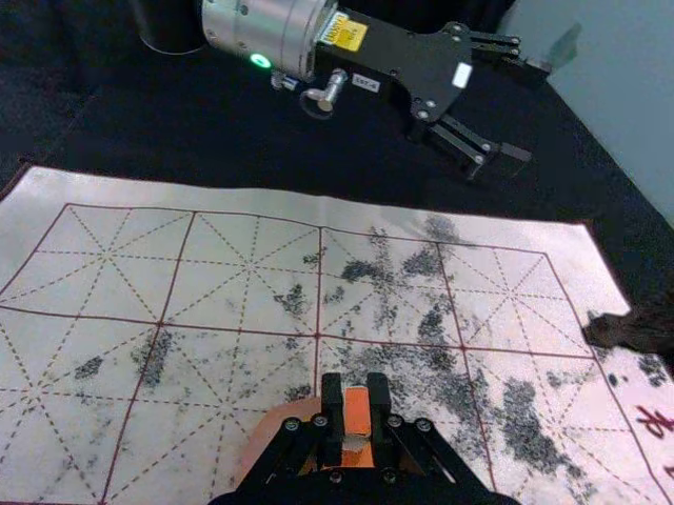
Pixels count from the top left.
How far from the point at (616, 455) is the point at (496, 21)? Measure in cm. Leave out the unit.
79.5

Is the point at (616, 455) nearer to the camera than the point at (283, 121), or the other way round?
point at (616, 455)

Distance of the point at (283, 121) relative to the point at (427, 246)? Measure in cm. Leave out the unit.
20.8

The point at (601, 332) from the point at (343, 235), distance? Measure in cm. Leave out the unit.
19.8

